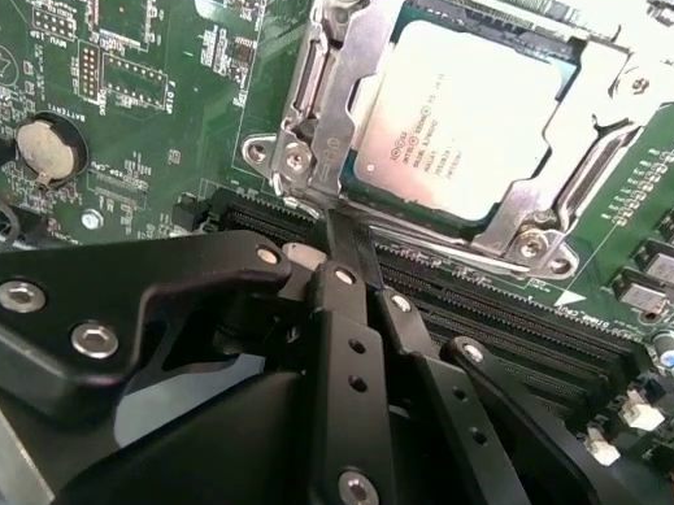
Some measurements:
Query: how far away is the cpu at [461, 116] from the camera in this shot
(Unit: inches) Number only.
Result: 5.1
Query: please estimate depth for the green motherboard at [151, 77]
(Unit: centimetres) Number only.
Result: 14.6
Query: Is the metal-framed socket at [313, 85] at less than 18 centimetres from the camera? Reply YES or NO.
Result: YES
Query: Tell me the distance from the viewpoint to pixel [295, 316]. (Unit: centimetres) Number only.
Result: 11.4
